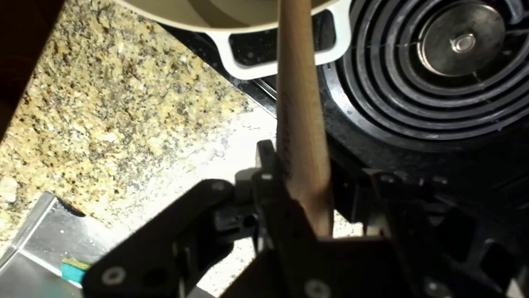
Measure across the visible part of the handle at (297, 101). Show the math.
Real span ≈ 1.9 cm
Opposite edges: (277, 103), (320, 99)
Span in the image = √((320 - 277)² + (103 - 99)²) = 43 px
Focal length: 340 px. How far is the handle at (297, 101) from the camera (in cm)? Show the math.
Depth = focal length · real span / span in the image = 340 · 1.9 / 43 = 15.0 cm
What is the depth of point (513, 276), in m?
0.097
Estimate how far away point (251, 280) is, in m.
0.083
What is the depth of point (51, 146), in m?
0.516
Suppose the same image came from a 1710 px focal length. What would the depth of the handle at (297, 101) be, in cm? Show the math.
Depth = focal length · real span / span in the image = 1710 · 1.9 / 43 = 75.6 cm
